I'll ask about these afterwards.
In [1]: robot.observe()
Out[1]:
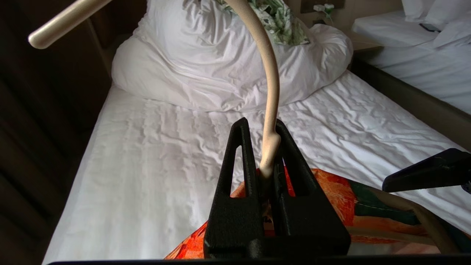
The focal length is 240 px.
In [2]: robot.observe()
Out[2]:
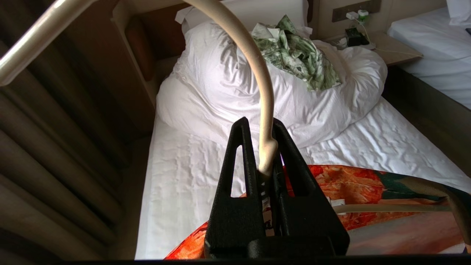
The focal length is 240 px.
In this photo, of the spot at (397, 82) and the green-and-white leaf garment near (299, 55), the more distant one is the spot at (397, 82).
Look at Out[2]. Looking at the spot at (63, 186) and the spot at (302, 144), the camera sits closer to the spot at (302, 144).
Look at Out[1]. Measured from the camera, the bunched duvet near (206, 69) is 0.899 m away.
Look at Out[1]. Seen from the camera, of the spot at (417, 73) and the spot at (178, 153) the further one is the spot at (417, 73).
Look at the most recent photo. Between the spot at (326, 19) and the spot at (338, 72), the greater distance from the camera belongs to the spot at (326, 19).
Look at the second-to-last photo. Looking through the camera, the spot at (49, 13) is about 1.507 m away.
